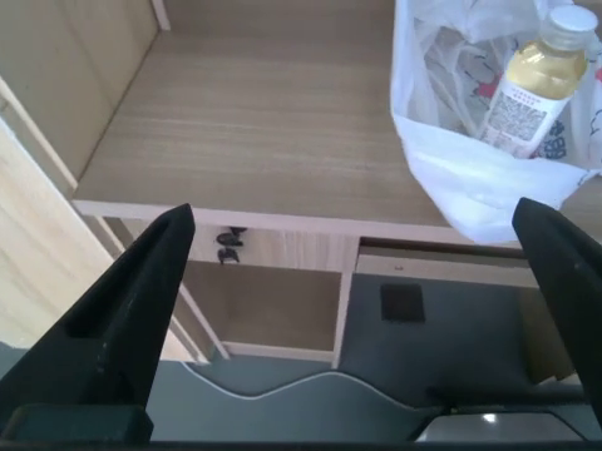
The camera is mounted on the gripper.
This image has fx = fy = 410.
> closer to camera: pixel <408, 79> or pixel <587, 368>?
pixel <587, 368>
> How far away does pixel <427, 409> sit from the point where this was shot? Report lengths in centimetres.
99.1
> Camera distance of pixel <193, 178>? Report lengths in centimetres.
46.9
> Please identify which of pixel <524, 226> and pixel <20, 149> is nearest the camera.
pixel <524, 226>
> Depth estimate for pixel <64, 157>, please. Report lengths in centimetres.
44.9
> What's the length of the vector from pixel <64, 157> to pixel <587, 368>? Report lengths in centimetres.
49.2
